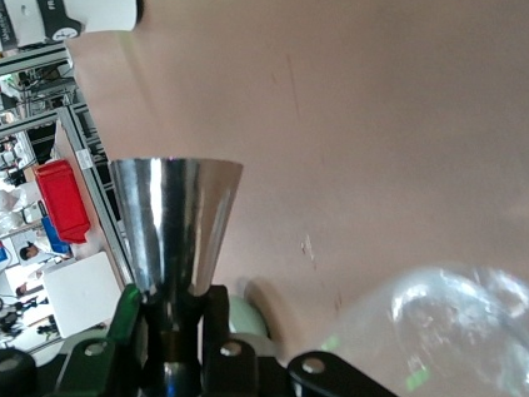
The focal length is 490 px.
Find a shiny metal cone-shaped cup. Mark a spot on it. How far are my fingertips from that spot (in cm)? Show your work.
Where the fingertips would meet: at (174, 333), depth: about 16.4 cm
Shiny metal cone-shaped cup: at (174, 201), depth: about 14.1 cm
Forward = object depth - fingertip depth = 14.1 - 16.4 = -2.3 cm
Right of the fingertips: about 0.1 cm
Down from the fingertips: about -4.7 cm
Distance = sqrt(forward^2 + right^2 + down^2) = sqrt((-2.3)^2 + 0.1^2 + (-4.7)^2) = 5.2 cm
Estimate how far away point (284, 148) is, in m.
0.502
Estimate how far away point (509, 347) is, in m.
0.174
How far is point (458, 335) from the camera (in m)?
0.181
